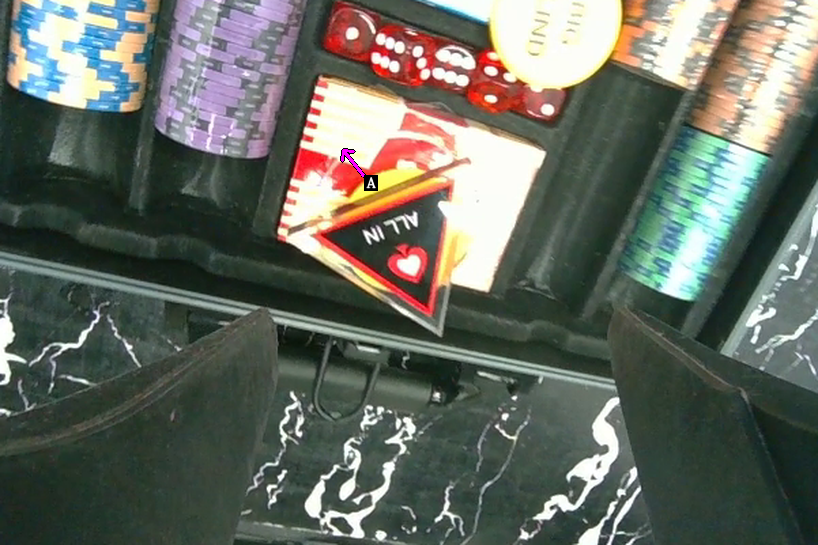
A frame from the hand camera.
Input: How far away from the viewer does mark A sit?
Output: approx. 21.9 centimetres
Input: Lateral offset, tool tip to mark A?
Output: 3.1 centimetres to the left
